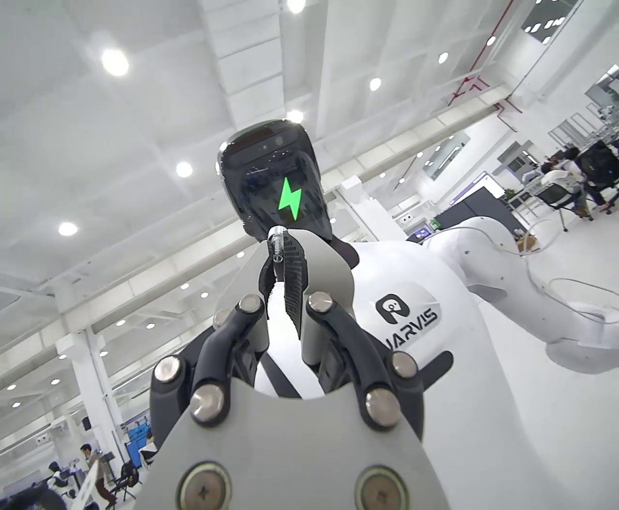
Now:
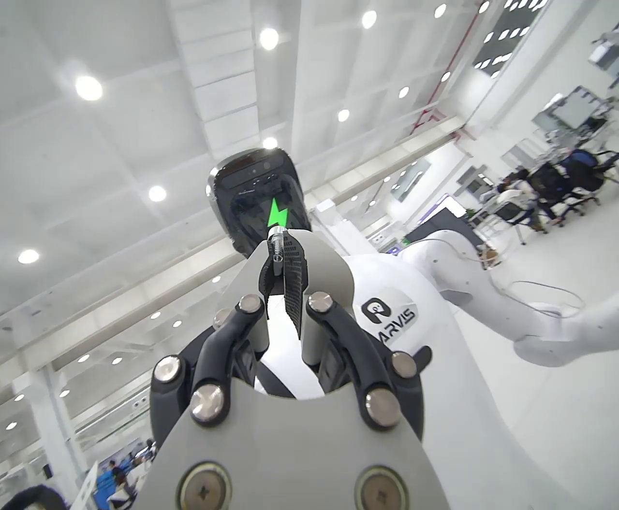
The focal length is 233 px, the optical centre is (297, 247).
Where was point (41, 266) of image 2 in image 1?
[79, 238]
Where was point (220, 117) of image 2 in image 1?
[244, 89]
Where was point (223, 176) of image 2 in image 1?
[231, 152]
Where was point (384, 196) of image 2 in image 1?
[415, 173]
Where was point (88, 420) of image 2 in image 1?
[125, 378]
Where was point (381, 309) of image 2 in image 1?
[398, 307]
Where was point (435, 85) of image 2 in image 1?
[479, 50]
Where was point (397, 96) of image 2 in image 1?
[436, 62]
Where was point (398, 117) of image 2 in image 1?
[435, 86]
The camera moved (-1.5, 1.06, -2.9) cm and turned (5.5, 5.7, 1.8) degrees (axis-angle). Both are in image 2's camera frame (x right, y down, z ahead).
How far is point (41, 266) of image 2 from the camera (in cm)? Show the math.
Match in image 1: (79, 238)
Lens distortion: too large to triangulate
Depth by eye ≈ 344.8 cm
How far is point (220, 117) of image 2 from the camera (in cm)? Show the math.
Match in image 1: (244, 89)
Lens distortion: small
Without the rotation = (244, 89) rotated by (-5.5, -5.7, -1.8) degrees = (218, 118)
Disparity in x = 218 - 220 = -2 px, too small to triangulate
Depth by eye ≈ 341.5 cm
